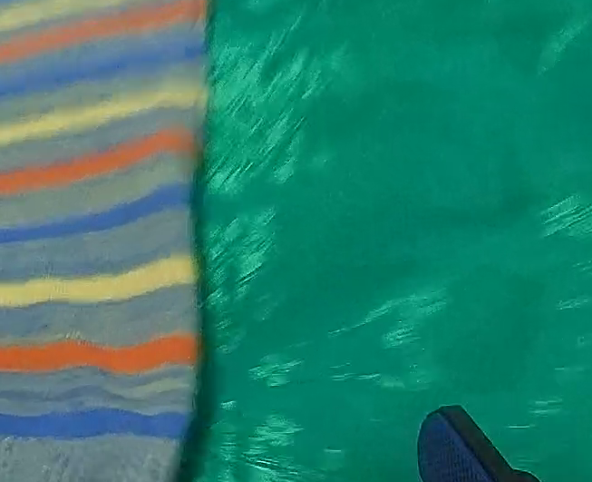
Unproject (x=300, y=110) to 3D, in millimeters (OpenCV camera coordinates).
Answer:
(3, -51, 219)

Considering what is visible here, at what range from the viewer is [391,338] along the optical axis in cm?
17.8

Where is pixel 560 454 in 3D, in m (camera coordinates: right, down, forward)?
(0.089, 0.067, 0.158)

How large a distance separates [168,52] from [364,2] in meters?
0.096

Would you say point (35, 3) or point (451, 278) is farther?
point (35, 3)

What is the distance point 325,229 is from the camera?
0.196 m

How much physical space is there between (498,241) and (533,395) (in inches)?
2.14

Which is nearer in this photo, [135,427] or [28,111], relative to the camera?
[135,427]

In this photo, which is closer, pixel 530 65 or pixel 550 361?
pixel 550 361

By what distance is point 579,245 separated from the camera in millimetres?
189

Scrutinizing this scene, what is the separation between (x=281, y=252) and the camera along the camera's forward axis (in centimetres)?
19.2

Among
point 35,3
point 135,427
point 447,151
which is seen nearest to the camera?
point 135,427

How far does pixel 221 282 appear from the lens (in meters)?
0.188

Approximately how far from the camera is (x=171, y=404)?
0.549 feet

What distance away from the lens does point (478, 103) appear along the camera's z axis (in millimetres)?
218

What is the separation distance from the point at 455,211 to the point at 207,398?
10.7 centimetres

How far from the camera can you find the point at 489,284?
7.25 inches

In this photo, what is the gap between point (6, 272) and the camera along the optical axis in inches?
7.56

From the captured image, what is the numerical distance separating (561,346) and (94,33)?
0.798 ft

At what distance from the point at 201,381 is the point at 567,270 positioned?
13.3 centimetres

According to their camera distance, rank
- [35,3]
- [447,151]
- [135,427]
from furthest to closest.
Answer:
[35,3] → [447,151] → [135,427]

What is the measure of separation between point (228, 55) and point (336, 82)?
4.9 centimetres

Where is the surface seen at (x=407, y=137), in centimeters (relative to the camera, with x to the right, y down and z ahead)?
(4.4, -3.9, 21.1)
